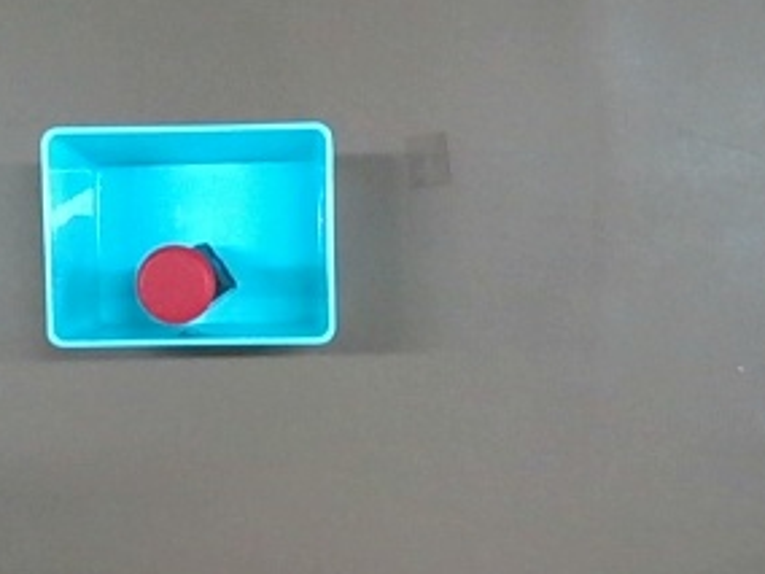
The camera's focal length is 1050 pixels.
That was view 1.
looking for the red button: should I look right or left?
left
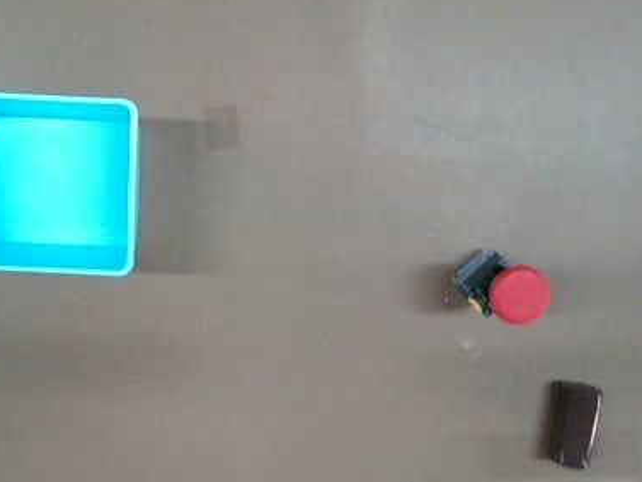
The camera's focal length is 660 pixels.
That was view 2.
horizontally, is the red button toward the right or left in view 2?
right
